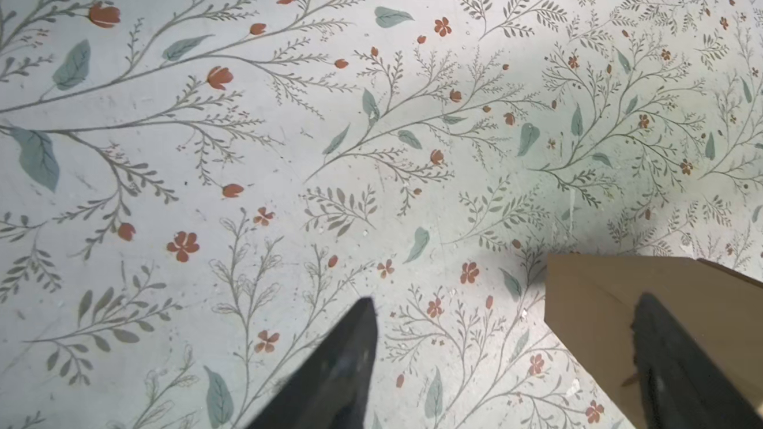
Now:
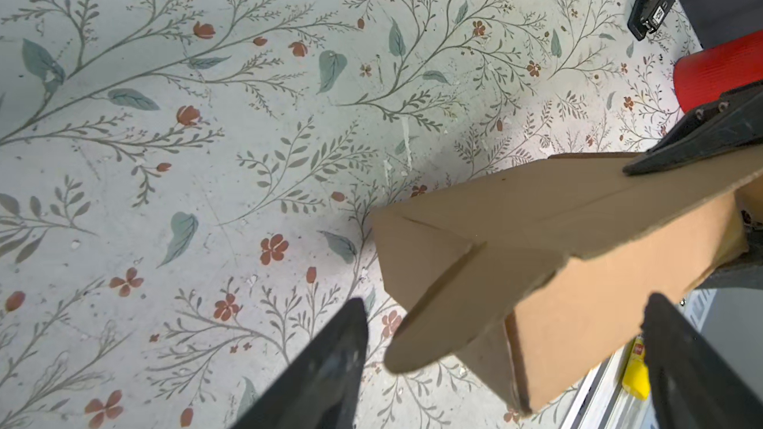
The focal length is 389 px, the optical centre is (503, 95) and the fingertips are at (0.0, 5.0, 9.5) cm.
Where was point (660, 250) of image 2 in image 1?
out of view
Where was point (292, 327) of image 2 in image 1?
[470, 340]
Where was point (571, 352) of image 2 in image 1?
out of view
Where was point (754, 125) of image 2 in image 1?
out of view
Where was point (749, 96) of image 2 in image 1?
out of view
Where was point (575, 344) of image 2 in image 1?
out of view
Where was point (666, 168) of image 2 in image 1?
out of view
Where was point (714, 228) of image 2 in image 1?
out of view
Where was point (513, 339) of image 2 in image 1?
out of view
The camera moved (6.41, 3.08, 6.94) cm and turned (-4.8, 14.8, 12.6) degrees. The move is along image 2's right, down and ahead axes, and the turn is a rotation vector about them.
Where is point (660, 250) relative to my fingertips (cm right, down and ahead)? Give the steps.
Same point in image 1: out of view, so can't triangulate
Depth by eye: about 15.0 cm
Right of the camera: about 6.1 cm
Down from the camera: about 5.6 cm
From the fingertips = (right, down, depth) - fingertips = (6.1, 5.6, 15.0) - (0.0, 5.0, 9.5) = (6.1, 0.6, 5.5) cm
Between the fingers? no
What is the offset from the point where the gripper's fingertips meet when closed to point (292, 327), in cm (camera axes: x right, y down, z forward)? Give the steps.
Same point in image 1: (470, 340)
Lens distortion: small
Corrected for the turn = (470, 340) rotated by (4.8, -14.8, -12.6) degrees = (421, 317)
Disparity in x = 421 - 292 = 129 px
Pixels from centre = 421 - 503 = -82 px
Depth = (focal length * move right - pixels from centre * move ahead) / disparity = (389 * 6.41 - (-82) * 6.94) / 129 = (2493.49 - (-569.08)) / 129 = 3062.57 / 129 = 23.7 cm
Right of the camera: about -12.9 cm
Down from the camera: about 13.3 cm
From the fingertips = (right, down, depth) - fingertips = (-12.9, 13.3, 23.7) - (0.0, 5.0, 9.5) = (-12.9, 8.3, 14.2) cm
Between the fingers? no
